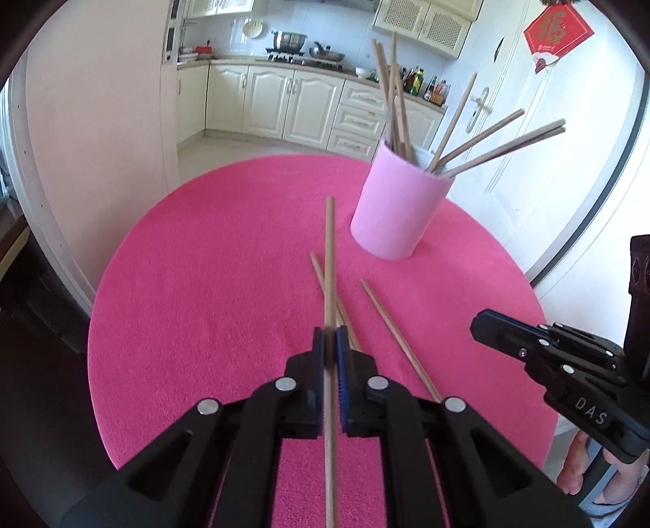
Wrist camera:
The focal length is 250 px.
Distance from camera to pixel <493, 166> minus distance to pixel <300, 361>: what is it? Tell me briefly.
22.2 inches farther.
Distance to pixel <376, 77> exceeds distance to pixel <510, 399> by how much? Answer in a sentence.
Depth difference is 54.0 inches.
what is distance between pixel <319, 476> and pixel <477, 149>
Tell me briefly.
About 42.6 inches.
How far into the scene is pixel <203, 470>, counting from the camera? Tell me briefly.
Approximately 1.6 inches.
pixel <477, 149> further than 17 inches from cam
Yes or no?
Yes
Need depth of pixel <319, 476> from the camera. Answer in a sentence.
Its depth is about 4.7 inches.
